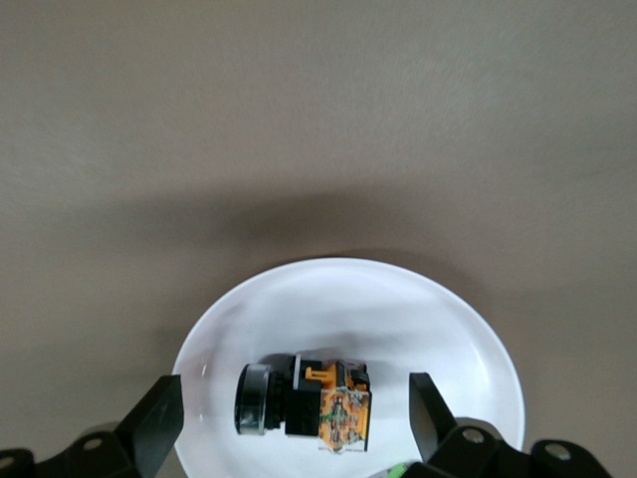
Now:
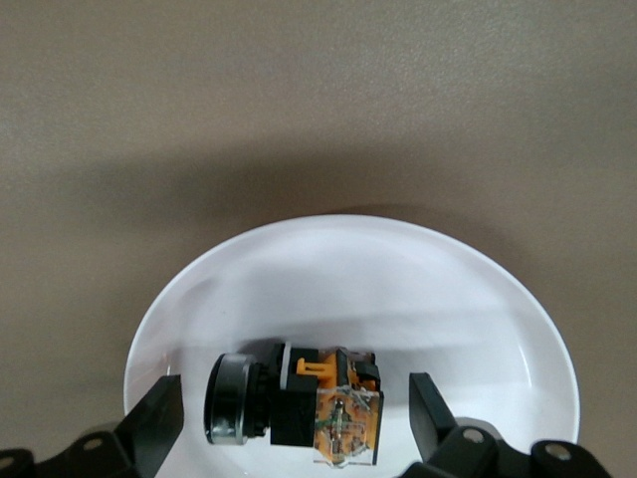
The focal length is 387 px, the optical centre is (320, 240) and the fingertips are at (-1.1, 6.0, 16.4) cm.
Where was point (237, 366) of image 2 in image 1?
[259, 374]
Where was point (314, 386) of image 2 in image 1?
[318, 388]
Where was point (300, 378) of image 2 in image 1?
[308, 382]
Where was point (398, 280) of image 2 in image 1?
[384, 307]
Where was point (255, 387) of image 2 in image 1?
[273, 389]
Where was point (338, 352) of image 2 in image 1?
[338, 363]
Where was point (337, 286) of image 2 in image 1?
[337, 312]
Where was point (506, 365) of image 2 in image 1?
[467, 374]
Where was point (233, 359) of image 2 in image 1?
[256, 368]
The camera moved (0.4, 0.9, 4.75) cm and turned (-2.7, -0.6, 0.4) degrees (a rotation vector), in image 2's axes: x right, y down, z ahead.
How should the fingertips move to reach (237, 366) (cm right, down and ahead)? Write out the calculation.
Same point in image 1: (259, 374)
Lens distortion: small
With the camera's turn undone = (259, 374) rotated by (2.7, 0.6, -0.4) degrees = (265, 354)
Disparity in x = 265 - 237 = 28 px
Pixels from centre = 265 - 320 = -55 px
Depth = (focal length × move right - pixels from centre × move ahead) / disparity = (387 × 0.4 - (-55) × 4.75) / 28 = (154.8 - (-261.25)) / 28 = 416.05 / 28 = 14.9 cm
Right of the camera = (x - centre x) × depth / focal length = (237 - 320) × 14.9 / 387 = -3.2 cm
Down from the camera = (y - centre y) × depth / focal length = (366 - 240) × 14.9 / 387 = 4.9 cm
Offset = (right, down, depth) - fingertips = (-3.2, 4.9, 14.9) - (-1.1, 6.0, 16.4) = (-2.1, -1.1, -1.5) cm
If I closed now, would that point be between the fingertips? maybe
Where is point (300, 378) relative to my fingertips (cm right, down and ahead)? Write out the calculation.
Same point in image 1: (308, 382)
Lens distortion: small
With the camera's turn undone = (308, 382) rotated by (2.7, 0.6, -0.4) degrees = (313, 362)
Disparity in y = 362 - 378 = -16 px
Pixels from centre = 362 - 240 = 122 px
Depth = (focal length × move down - pixels from centre × move ahead) / disparity = (387 × 0.9 - 122 × 4.75) / (-16) = (348.3 - 579.5) / (-16) = -231.2 / (-16) = 14.4 cm
Right of the camera = (x - centre x) × depth / focal length = (300 - 320) × 14.4 / 387 = -0.7 cm
Down from the camera = (y - centre y) × depth / focal length = (378 - 240) × 14.4 / 387 = 5.1 cm
Offset = (right, down, depth) - fingertips = (-0.7, 5.1, 14.4) - (-1.1, 6.0, 16.4) = (0.4, -0.9, -2.0) cm
If I closed now, would that point be between the fingertips? yes
